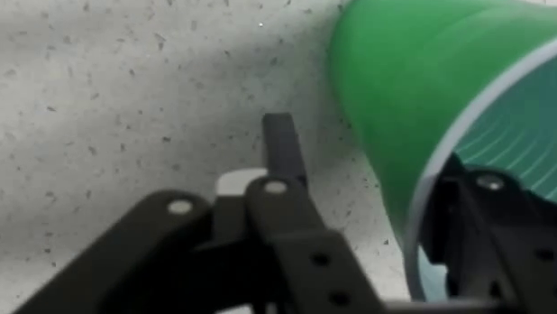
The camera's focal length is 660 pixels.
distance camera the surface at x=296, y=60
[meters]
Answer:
around 0.246 m
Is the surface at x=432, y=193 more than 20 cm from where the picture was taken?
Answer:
no
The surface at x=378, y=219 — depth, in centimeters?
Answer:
around 29.1 cm
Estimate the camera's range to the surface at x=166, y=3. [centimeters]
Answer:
around 22.3 cm
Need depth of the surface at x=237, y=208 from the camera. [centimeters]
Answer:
around 13.0 cm
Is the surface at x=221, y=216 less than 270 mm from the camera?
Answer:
yes
